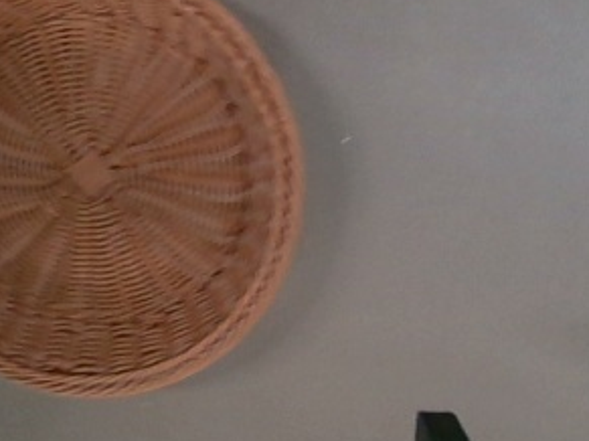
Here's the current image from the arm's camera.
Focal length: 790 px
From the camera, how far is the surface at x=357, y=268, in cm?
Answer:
It's roughly 56.2 cm from the lens.
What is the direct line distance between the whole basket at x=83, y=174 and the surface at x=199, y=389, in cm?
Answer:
That's roughly 18.2 cm.
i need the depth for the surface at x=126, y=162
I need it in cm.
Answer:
53.0 cm, roughly.
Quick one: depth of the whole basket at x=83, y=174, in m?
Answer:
Somewhere near 0.536 m.
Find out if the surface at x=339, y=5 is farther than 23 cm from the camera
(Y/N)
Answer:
Y.
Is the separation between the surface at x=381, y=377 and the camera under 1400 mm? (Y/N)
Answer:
Y.
